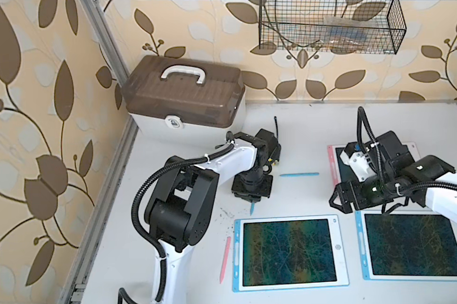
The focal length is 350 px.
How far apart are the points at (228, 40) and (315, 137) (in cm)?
41.5
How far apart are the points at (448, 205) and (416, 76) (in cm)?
74.2
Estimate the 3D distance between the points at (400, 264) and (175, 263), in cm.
57.0
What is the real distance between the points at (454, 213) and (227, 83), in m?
0.68
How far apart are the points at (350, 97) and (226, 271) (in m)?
0.73
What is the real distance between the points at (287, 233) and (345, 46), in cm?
51.1
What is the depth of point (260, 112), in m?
1.24
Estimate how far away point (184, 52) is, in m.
1.11
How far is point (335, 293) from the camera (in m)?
0.85
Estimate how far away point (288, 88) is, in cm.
121.9
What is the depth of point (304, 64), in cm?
114.6
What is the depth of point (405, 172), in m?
0.59
